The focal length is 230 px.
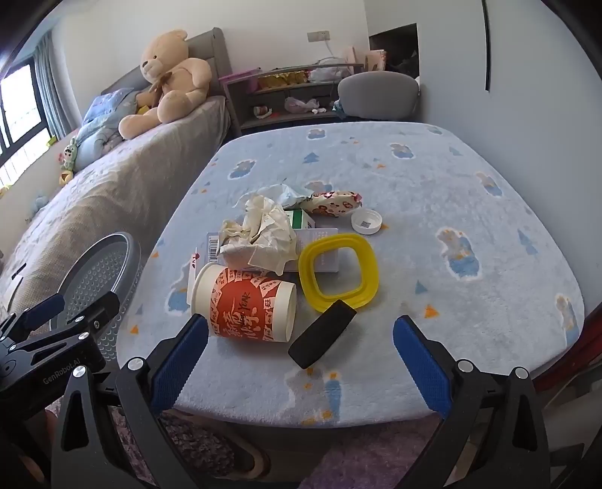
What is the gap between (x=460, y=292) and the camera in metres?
0.20

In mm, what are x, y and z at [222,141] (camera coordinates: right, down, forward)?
(-533, -749, 1376)

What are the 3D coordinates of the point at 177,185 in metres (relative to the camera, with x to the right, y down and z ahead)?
(-0.580, -0.313, 0.941)

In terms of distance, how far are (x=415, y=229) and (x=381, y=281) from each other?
0.10 metres

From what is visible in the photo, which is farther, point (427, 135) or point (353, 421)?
point (427, 135)

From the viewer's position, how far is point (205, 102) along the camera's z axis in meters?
1.24

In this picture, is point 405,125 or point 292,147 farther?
point 405,125

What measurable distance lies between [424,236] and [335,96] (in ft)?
4.87

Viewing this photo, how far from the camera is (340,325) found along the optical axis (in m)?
0.18

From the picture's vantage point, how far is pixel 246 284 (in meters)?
0.18

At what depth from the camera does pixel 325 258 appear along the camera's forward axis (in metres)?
0.23

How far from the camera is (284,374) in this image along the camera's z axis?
0.602 ft

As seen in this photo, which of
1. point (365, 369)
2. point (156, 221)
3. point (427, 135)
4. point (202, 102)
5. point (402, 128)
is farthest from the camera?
point (202, 102)

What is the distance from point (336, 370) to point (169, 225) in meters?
0.36

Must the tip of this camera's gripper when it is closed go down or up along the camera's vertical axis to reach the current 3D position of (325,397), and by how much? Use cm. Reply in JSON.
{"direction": "down", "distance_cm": 8.4}

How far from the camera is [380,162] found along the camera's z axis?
0.41 metres

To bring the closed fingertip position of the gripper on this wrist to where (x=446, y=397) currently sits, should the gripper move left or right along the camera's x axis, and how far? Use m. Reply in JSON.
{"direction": "right", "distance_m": 0.047}

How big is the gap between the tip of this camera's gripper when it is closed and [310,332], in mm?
50

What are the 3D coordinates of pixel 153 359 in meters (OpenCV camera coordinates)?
(-0.056, 0.041, 0.068)

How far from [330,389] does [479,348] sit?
0.15 m

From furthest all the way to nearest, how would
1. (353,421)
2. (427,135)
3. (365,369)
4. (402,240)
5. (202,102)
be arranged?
(202,102) → (427,135) → (402,240) → (365,369) → (353,421)

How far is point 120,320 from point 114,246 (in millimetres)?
212

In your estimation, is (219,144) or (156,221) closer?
(156,221)

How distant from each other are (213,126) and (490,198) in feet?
4.81

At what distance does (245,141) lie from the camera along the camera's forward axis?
23.26 inches

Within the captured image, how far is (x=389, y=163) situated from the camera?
402 mm

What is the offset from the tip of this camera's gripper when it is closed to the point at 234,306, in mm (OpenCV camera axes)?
(-54, 6, 43)
